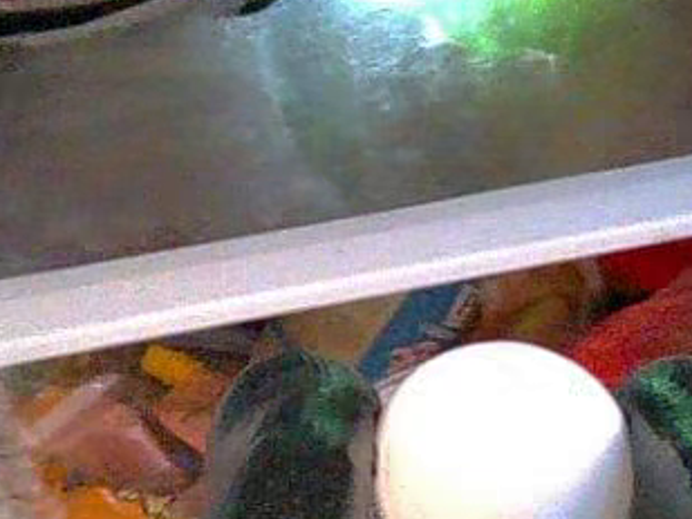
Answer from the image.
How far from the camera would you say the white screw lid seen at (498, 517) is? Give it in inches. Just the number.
3.2
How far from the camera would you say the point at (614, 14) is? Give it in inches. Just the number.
17.1
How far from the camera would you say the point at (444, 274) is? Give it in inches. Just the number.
11.0
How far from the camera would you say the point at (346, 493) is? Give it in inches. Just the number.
2.9
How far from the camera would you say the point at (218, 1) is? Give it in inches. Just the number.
17.0
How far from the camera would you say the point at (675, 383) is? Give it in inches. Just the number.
3.3
